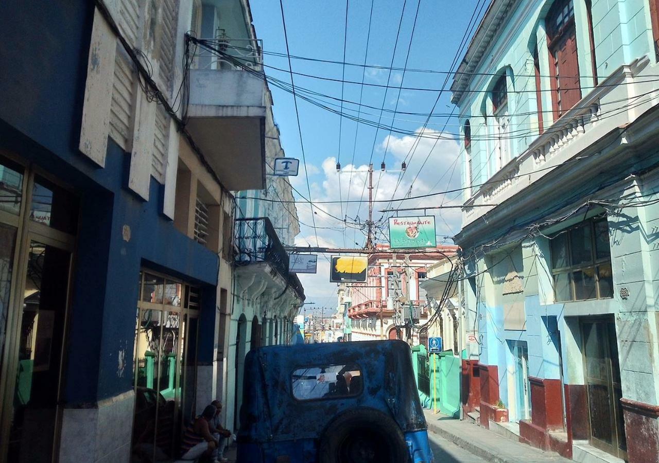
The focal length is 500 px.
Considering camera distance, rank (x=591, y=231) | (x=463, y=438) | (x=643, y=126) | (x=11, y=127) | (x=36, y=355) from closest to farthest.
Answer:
(x=11, y=127) → (x=36, y=355) → (x=643, y=126) → (x=591, y=231) → (x=463, y=438)

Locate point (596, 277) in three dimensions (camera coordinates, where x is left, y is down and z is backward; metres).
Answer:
(-4.78, 0.82, -8.98)

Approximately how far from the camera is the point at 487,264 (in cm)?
1399

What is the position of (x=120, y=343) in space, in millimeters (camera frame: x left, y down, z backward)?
(2180, 1175, -5250)

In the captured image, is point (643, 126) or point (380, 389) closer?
point (380, 389)

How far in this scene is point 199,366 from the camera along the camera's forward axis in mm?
9195

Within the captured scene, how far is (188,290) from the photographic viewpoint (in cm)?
905

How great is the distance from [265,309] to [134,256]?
11.0 metres

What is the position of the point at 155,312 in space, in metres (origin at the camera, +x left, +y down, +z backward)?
(2.53, 1.18, -7.29)

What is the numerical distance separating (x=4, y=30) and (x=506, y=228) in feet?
37.2

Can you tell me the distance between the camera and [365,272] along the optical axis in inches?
982

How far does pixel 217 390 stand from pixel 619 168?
8.11m

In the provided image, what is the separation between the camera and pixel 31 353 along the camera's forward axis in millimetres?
4273

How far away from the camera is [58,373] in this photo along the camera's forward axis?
4609mm

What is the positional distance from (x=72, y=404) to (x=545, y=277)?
9.20 metres

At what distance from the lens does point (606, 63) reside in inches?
332

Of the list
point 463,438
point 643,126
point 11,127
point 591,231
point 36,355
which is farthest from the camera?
point 463,438

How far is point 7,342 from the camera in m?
3.91

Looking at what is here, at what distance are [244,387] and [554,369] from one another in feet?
24.4

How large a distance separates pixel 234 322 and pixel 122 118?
7.02 metres

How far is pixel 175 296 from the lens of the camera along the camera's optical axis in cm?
827

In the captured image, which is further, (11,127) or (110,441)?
(110,441)
